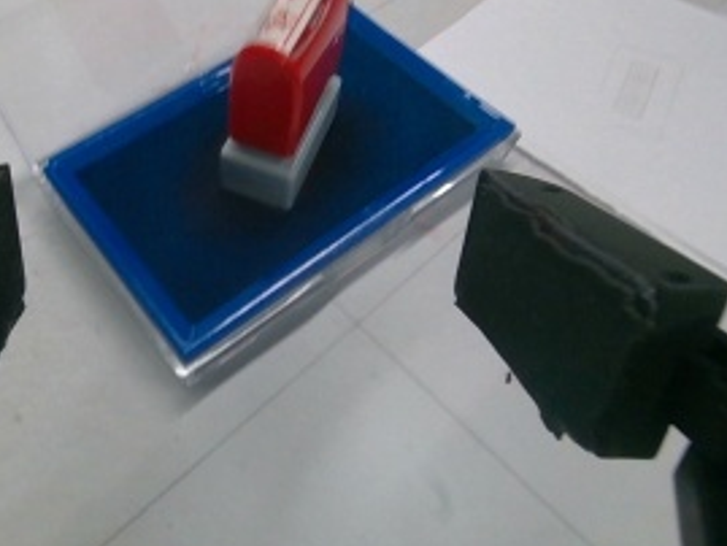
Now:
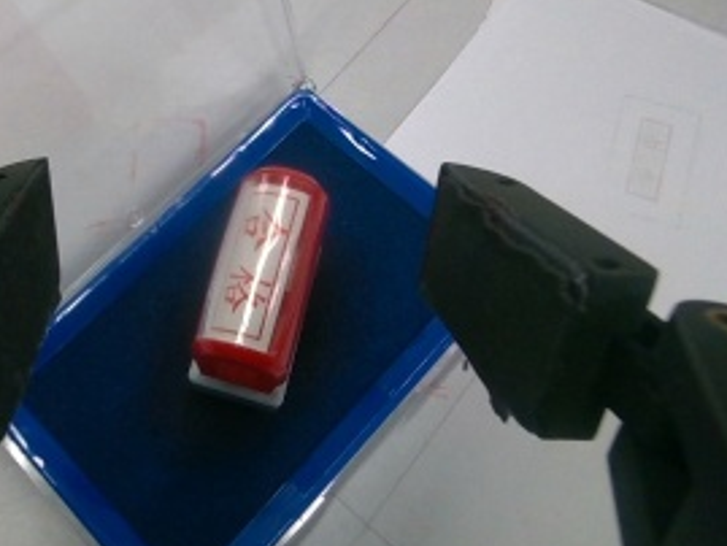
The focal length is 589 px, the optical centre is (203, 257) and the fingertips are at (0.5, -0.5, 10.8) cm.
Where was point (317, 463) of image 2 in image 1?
[313, 250]
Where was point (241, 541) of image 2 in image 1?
[244, 296]
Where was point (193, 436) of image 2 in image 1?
[213, 219]
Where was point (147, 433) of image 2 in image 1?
[176, 213]
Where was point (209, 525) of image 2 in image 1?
[216, 282]
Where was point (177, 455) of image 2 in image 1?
[198, 230]
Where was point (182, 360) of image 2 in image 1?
[214, 165]
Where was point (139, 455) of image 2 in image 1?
[167, 227]
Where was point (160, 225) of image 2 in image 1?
[210, 75]
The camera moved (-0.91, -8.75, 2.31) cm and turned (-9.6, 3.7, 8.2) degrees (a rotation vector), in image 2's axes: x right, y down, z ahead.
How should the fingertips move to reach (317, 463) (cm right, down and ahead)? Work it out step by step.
Match in image 1: (313, 250)
Lens distortion: small
Corrected for the turn = (313, 250) rotated by (9.6, -3.7, -8.2) degrees = (266, 138)
Parallax in y = 138 − 463 = -325 px
Pixels from centre = 138 − 257 = -119 px
Depth = (focal length × move down − pixels from centre × move ahead) / parallax = (589 × (-8.75) − (-119) × 2.31) / (-325) = (-5153.75 − (-274.89)) / (-325) = -4878.86 / (-325) = 15.0 cm
Right of the camera = (x − centre x) × depth / focal length = (317 − 203) × 15.0 / 589 = 2.9 cm
Down from the camera = (y − centre y) × depth / focal length = (463 − 257) × 15.0 / 589 = 5.2 cm
From the fingertips = (right, down, depth) − fingertips = (2.9, 5.2, 15.0) − (0.5, -0.5, 10.8) = (2.4, 5.7, 4.2) cm
Would closing now pinch that exact spot? no
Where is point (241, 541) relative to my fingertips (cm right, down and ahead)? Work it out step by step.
Match in image 1: (244, 296)
Lens distortion: small
Corrected for the turn = (244, 296) rotated by (9.6, -3.7, -8.2) degrees = (204, 194)
Parallax in y = 194 − 541 = -347 px
Pixels from centre = 194 − 257 = -63 px
Depth = (focal length × move down − pixels from centre × move ahead) / parallax = (589 × (-8.75) − (-63) × 2.31) / (-347) = (-5153.75 − (-145.53)) / (-347) = -5008.22 / (-347) = 14.4 cm
Right of the camera = (x − centre x) × depth / focal length = (241 − 203) × 14.4 / 589 = 0.9 cm
Down from the camera = (y − centre y) × depth / focal length = (541 − 257) × 14.4 / 589 = 6.9 cm
From the fingertips = (right, down, depth) − fingertips = (0.9, 6.9, 14.4) − (0.5, -0.5, 10.8) = (0.4, 7.4, 3.6) cm
Would closing now pinch that exact spot? no
